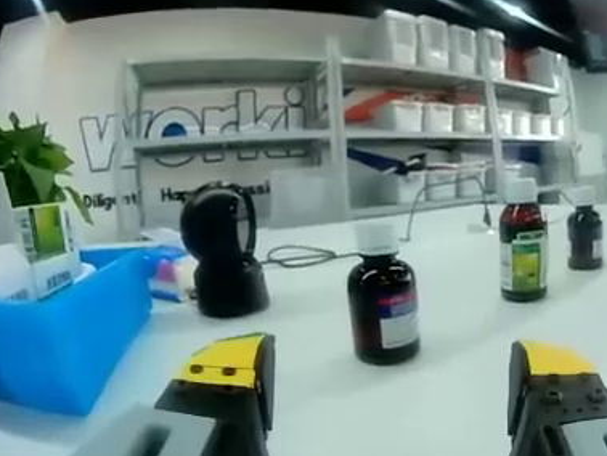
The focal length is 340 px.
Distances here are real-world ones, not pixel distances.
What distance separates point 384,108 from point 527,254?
8.297 feet

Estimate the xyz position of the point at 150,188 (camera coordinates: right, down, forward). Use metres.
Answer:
(-1.216, -0.279, 2.474)

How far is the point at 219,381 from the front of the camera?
9.0 cm

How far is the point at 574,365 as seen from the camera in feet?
0.228

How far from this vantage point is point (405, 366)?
0.206 m

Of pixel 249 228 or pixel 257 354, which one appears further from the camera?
pixel 249 228

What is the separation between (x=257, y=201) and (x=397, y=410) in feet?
8.579

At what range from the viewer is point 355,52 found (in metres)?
2.898

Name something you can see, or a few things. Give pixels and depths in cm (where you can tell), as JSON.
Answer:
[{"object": "green-labelled bottle", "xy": [524, 240], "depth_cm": 25.6}, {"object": "stand", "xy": [224, 249], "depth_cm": 33.7}, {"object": "small bottle", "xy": [585, 227], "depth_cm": 29.0}, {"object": "blue bin", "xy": [2, 329]}]

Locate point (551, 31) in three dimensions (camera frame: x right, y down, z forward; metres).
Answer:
(3.124, -2.613, 3.036)

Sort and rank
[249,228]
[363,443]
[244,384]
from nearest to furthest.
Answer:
[244,384] < [363,443] < [249,228]

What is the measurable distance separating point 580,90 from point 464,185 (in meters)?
2.608

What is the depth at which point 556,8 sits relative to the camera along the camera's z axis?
278.6 cm

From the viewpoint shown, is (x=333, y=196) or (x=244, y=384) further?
(x=333, y=196)

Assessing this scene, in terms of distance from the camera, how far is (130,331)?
10.97 inches

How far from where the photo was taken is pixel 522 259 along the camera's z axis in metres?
0.258

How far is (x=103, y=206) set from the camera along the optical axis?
2.395 metres

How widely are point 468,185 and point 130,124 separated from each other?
9.142 feet
